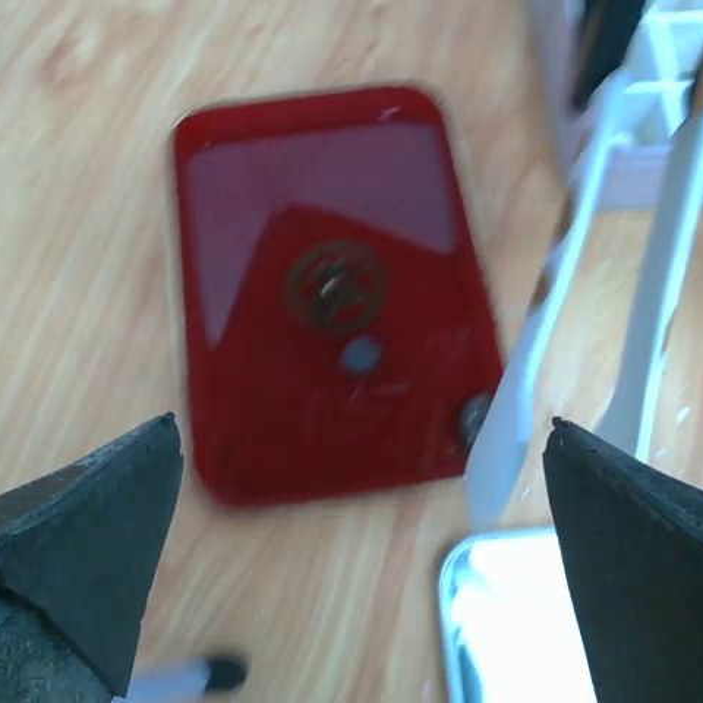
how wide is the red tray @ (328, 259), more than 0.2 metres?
No.
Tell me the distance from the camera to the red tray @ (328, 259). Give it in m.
Roughly 0.361 metres.
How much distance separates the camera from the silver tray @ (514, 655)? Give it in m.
Roughly 0.301 metres.
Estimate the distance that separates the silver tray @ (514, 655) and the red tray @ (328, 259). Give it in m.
Roughly 0.226 metres.
